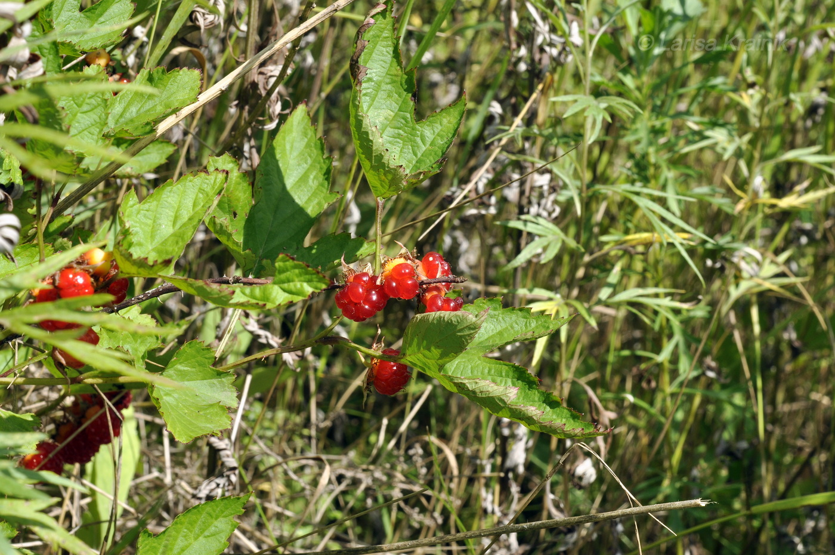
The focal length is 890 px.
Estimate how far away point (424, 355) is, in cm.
20.8
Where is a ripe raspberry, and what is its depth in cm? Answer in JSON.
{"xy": [361, 296], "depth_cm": 22.3}
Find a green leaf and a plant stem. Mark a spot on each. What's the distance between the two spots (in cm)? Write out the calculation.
Green leaf: at (486, 375), depth ≈ 22.8 cm
Plant stem: at (378, 236), depth ≈ 22.4 cm
Difference in the image plane ≈ 4.5 cm
Depth difference = 22.8 - 22.4 = 0.4 cm
Total distance = √(difference in the image plane² + depth difference²) = √(4.5² + 0.4²) = 4.5 cm
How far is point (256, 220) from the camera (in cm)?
24.6
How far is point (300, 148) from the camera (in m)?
0.252
